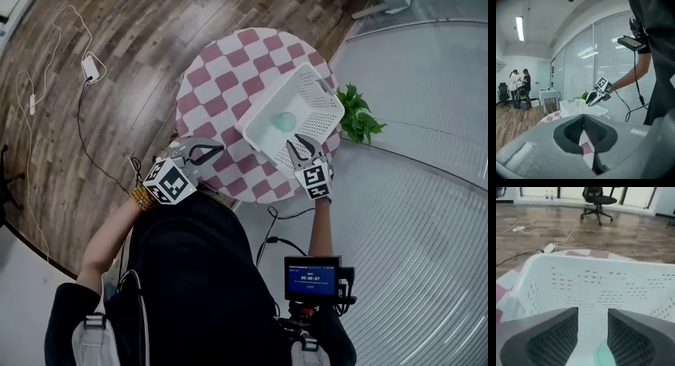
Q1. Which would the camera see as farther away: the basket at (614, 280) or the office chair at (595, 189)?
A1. The office chair.

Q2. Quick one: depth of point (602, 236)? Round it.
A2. 7 ft.

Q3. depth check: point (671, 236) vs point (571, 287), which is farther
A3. Point (671, 236).

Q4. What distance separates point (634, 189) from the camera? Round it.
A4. 9 ft.

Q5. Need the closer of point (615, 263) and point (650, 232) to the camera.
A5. Point (615, 263).

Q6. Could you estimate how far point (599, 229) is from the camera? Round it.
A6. 7 ft.

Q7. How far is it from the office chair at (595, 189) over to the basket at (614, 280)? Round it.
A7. 8 ft.

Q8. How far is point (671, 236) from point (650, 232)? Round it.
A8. 2 ft.

